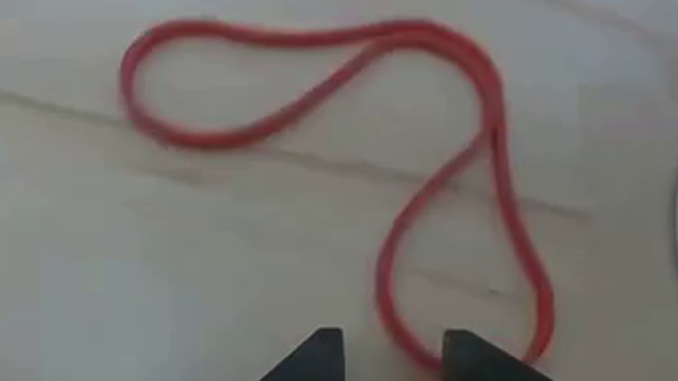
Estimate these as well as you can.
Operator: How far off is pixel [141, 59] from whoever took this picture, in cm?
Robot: 13.0 centimetres.
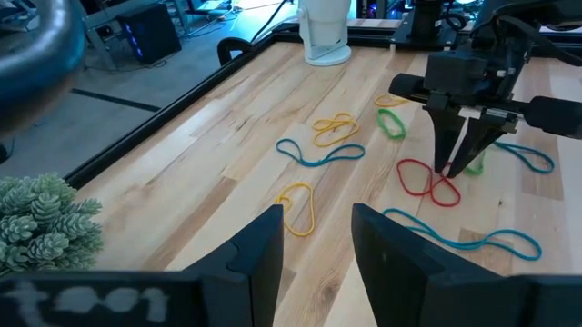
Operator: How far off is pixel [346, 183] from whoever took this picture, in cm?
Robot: 37.0 centimetres.
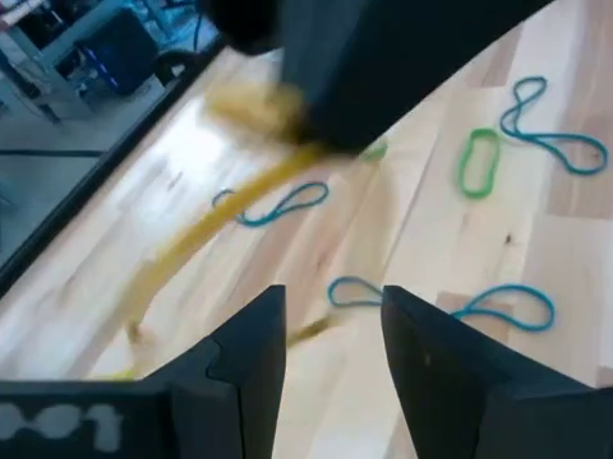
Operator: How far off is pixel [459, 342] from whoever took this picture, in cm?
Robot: 7.3 centimetres.
